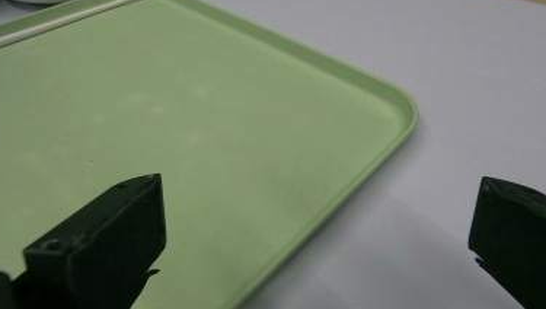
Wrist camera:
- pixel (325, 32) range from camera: 30 cm
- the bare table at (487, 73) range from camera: 24 cm
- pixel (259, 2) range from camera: 35 cm
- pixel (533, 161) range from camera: 18 cm
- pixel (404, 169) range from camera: 19 cm
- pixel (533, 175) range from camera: 18 cm
